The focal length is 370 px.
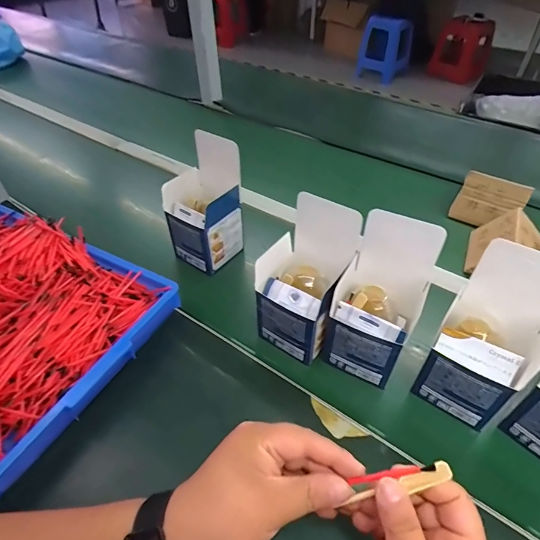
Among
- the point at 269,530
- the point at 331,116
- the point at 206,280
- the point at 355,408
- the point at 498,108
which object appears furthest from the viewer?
the point at 498,108

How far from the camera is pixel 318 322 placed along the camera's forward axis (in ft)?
1.357

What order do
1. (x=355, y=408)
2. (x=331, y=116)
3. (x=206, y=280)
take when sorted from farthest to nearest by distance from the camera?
(x=331, y=116) → (x=206, y=280) → (x=355, y=408)

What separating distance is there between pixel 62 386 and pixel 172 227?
0.260 meters

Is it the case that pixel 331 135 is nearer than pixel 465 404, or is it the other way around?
pixel 465 404

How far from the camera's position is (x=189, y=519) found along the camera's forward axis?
0.826 feet

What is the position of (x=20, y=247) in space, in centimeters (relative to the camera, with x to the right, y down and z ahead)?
(-32.1, -2.9, 48.0)

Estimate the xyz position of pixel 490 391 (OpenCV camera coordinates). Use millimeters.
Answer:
(216, 120, 366)

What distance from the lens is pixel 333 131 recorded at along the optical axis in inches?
45.01

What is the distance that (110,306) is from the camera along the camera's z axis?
1.544 feet

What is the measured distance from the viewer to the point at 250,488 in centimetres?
25.9

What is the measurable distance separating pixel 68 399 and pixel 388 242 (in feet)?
1.231

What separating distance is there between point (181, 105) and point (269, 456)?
1257 millimetres

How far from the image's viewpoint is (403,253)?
0.409m

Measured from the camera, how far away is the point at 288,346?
1.531 feet

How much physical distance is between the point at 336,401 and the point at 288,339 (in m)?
0.099

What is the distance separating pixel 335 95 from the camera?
3.599 ft

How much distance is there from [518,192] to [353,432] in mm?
484

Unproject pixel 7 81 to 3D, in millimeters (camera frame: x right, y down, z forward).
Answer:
(-862, -617, 1221)

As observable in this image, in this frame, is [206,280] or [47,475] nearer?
[47,475]

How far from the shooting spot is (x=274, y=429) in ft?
0.914

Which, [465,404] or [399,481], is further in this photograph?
[465,404]

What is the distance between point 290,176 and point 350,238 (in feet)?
2.311
